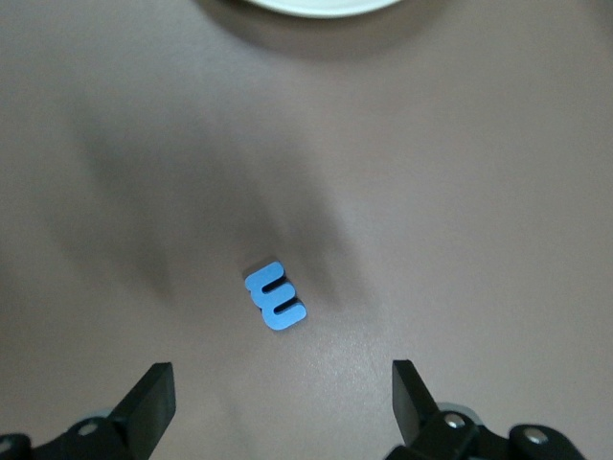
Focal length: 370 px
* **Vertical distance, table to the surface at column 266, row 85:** 0.0 inches
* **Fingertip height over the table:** 2.3 inches
